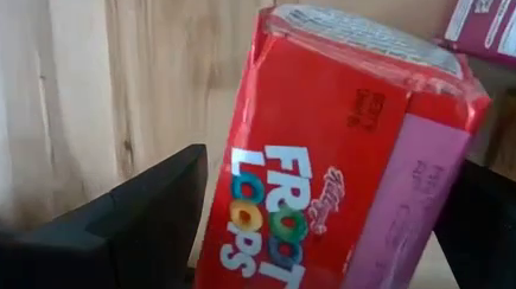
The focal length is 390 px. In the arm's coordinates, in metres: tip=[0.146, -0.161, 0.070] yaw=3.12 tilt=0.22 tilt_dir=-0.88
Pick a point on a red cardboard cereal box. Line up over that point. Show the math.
Red cardboard cereal box: at (363, 103)
Spot straight below the gripper: (318, 163)
Offset right in the picture ≈ 0.009 m
Offset up in the picture ≈ 0.025 m
Picture right, in the arm's axes = (cos(yaw), sin(yaw)) = (cos(3.12), sin(3.12)) = (-1.000, 0.022)
Picture up, in the arm's axes = (-sin(yaw), cos(yaw)) = (-0.022, -1.000)
Move = offset right · picture right + offset up · picture up = 0.009 · (-1.000, 0.022) + 0.025 · (-0.022, -1.000) = (-0.010, -0.025) m
Target = tip + move = (0.146, -0.161) + (-0.010, -0.025) = (0.136, -0.186) m
Distance to move = √((-0.010)² + (-0.025)²) = 0.027 m
Lined up to begin with (within 0.02 m)? 0.027 ≥ 0.02, so no
